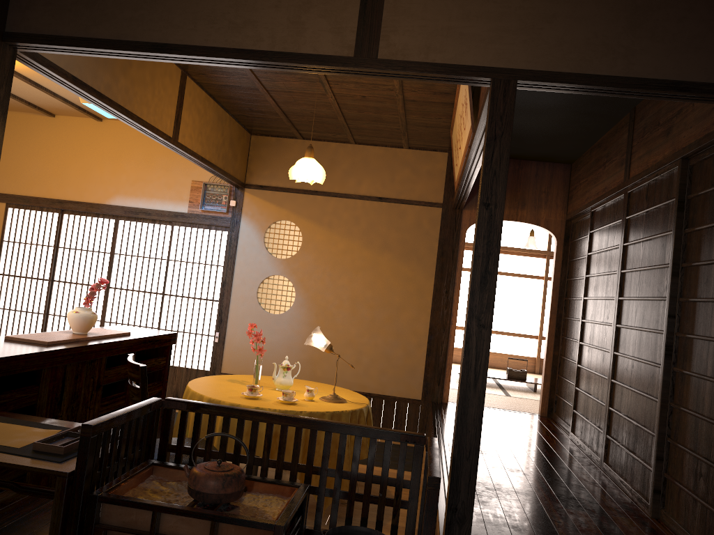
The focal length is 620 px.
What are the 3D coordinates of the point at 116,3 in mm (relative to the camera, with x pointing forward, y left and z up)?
(2831, 1103, 1130)

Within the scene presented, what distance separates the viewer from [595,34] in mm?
2583

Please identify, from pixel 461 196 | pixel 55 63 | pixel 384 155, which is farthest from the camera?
pixel 384 155

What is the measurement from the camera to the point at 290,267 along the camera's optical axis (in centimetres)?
661

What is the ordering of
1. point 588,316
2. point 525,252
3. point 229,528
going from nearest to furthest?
point 229,528 → point 588,316 → point 525,252

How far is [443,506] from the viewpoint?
3.20 meters

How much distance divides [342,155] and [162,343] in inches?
113

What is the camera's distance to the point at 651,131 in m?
4.04

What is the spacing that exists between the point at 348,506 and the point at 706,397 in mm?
1842

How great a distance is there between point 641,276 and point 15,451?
11.8 feet

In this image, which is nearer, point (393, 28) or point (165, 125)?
point (393, 28)

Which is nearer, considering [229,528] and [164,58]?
[229,528]

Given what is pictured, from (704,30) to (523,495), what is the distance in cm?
254

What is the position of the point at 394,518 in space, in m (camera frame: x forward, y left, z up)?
(2.48, -0.15, -1.08)

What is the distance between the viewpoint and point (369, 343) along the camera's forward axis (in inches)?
254

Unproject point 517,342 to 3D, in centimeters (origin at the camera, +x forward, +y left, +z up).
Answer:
(1451, -377, -218)

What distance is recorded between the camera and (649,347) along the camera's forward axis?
3719 mm

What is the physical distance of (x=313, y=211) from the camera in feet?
21.7

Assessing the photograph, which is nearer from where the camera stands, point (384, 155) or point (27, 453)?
point (27, 453)

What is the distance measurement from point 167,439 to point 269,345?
398 centimetres

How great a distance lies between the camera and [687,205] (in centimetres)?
347

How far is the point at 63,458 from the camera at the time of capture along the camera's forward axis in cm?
218

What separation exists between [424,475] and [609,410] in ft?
7.92
